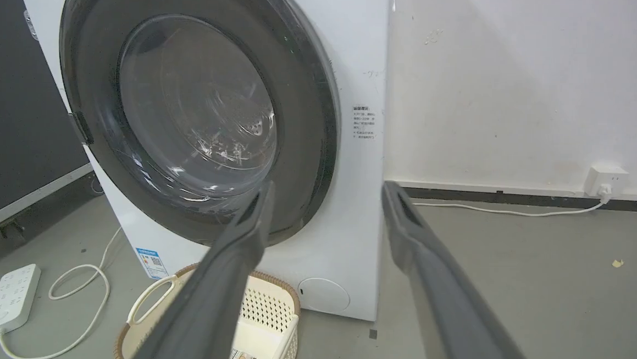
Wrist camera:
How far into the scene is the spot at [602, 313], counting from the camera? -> That's 22 in.
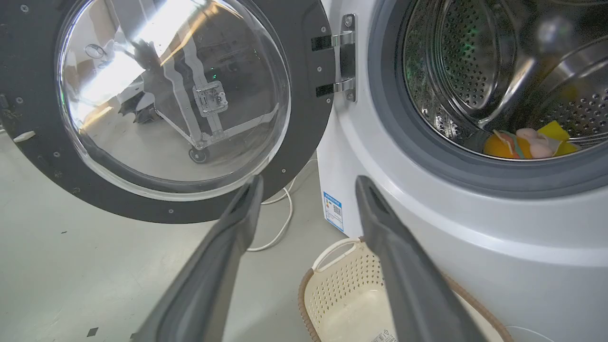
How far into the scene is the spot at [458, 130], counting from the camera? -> That's 24 in.
